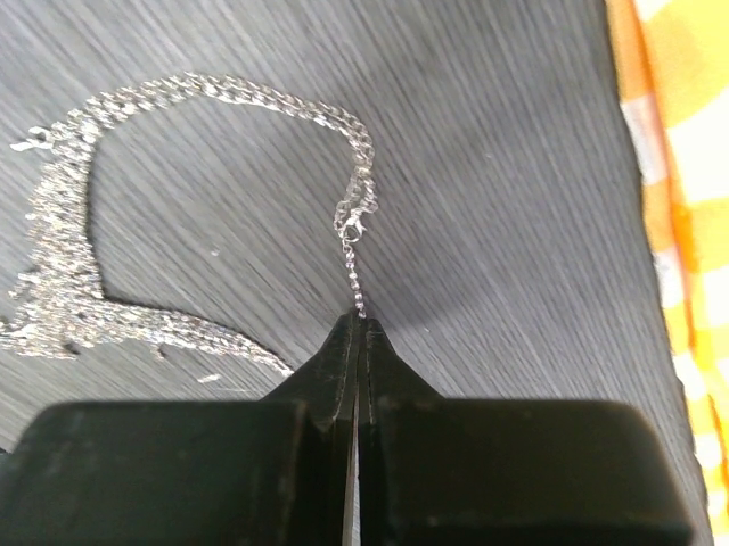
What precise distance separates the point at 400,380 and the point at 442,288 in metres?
0.061

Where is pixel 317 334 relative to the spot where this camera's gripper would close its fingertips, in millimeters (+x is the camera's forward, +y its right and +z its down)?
(4, -14, 4)

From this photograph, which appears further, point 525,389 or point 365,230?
point 525,389

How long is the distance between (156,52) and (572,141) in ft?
0.354

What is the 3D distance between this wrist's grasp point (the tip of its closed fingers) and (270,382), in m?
0.043

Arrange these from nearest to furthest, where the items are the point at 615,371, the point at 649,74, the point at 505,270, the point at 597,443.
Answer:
the point at 597,443
the point at 649,74
the point at 505,270
the point at 615,371

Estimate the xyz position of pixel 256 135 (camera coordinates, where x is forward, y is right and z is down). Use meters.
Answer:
(0.116, -0.028, -0.036)

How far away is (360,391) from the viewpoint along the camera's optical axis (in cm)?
8.5

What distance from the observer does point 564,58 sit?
0.109 meters

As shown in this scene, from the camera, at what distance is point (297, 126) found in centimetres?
11.5

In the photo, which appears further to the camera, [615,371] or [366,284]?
[615,371]

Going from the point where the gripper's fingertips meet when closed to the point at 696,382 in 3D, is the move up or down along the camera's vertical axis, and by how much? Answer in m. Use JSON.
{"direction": "down", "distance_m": 0.024}

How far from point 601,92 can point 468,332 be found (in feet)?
0.274

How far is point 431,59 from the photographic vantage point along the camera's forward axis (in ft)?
0.353

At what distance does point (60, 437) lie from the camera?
0.032 meters

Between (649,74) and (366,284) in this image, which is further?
(366,284)

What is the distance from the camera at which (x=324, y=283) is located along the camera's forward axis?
142mm

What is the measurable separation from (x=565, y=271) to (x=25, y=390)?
0.195 meters

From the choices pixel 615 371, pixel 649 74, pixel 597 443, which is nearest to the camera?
pixel 597 443

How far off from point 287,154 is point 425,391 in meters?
0.072

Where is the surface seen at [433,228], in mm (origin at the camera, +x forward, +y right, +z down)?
(133, 20, -13)

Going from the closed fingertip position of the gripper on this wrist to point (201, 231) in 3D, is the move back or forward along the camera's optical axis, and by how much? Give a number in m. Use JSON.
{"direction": "back", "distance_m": 0.020}

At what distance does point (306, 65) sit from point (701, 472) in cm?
24.4

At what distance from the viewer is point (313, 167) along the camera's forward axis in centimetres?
12.1

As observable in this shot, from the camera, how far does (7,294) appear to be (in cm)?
13.8

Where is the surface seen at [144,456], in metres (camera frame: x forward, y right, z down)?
(0.032, -0.016, 0.013)

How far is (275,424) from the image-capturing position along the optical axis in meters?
0.034
